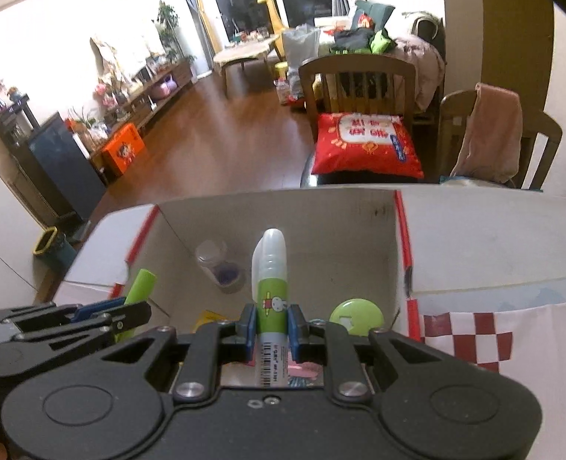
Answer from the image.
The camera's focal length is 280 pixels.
Operator: Which is at a greater distance from the camera, the spot at column 440, row 253 or the spot at column 59, row 222? Answer in a sentence.
Robot: Of the spot at column 440, row 253 and the spot at column 59, row 222, the one farther from the camera is the spot at column 59, row 222.
Operator: Where along the depth axis is the spot at column 252, row 128, counting from the camera, in m? Answer in a sentence.
Robot: The camera sees the spot at column 252, row 128 at a depth of 2.24 m.
Operator: I'd like to know how much farther the spot at column 214, row 147 is than the spot at column 373, row 137 from where the camera is. Measure in m. Answer in a sentence.
Robot: The extra depth of the spot at column 214, row 147 over the spot at column 373, row 137 is 1.32 m.
Operator: How far off is the spot at column 305, row 40 from whoever took this picture, in m? Answer in a sentence.
Robot: The spot at column 305, row 40 sits 1.78 m from the camera.
Operator: Let me know the depth of the spot at column 77, row 106. Measure in m. Answer in a sentence.
Robot: The range from the camera to the spot at column 77, row 106 is 1.99 m.
